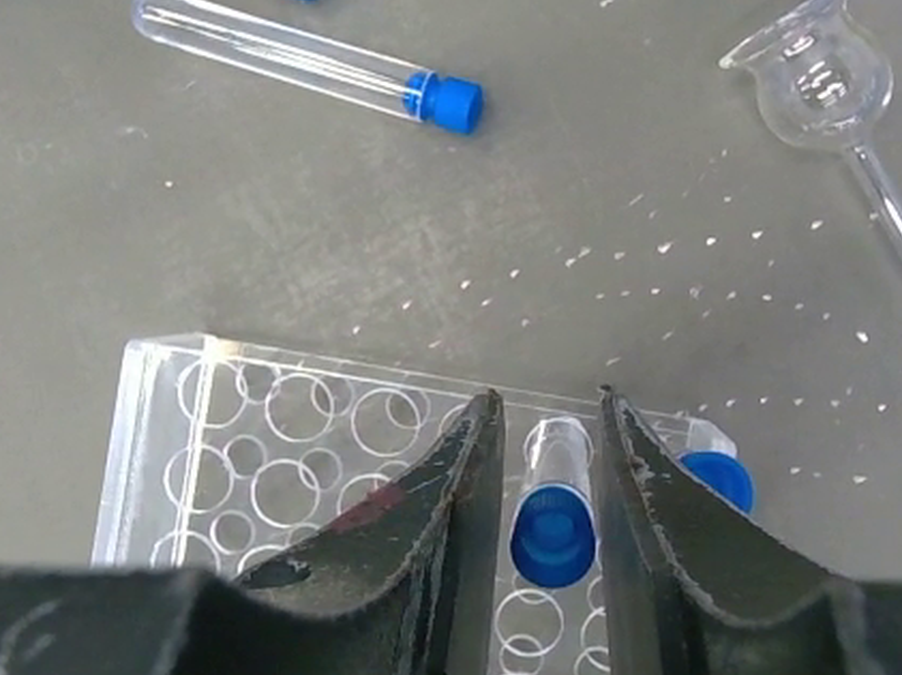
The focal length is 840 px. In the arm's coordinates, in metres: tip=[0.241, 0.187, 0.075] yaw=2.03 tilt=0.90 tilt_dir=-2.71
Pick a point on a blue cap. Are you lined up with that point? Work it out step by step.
Blue cap: at (551, 532)
Going straight down, the gripper lands at: (546, 389)
Error right in the picture ~ 0.000 m
Error up in the picture ~ -0.014 m
Picture right, in the arm's axes = (cos(yaw), sin(yaw)) = (cos(2.03), sin(2.03)) = (-0.443, 0.896)
Picture up, in the arm's axes = (-sin(yaw), cos(yaw)) = (-0.896, -0.443)
Move = error right * picture right + error up * picture up = 0.000 * (-0.443, 0.896) + (-0.014) * (-0.896, -0.443) = (0.013, 0.006) m
Target = tip + move = (0.241, 0.187) + (0.013, 0.006) = (0.254, 0.193) m
Distance to move = sqrt(0.013**2 + 0.006**2) = 0.014 m
Lined up (within 0.02 m)? 0.014 < 0.02, so yes
